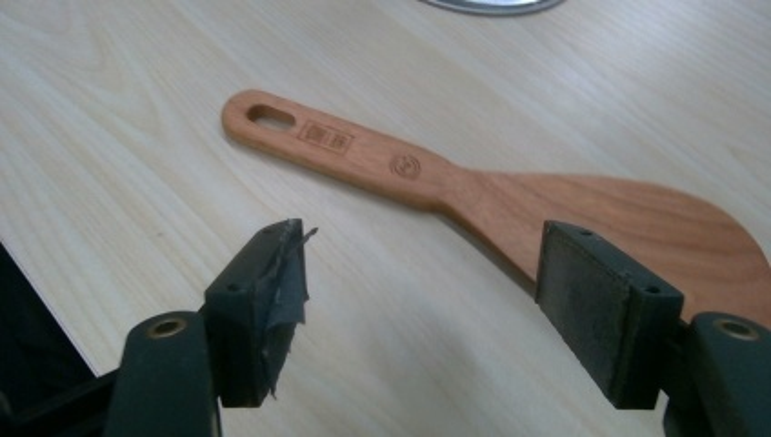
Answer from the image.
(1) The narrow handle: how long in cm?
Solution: 9.7 centimeters.
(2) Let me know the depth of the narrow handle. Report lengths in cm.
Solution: 15.7 centimeters.
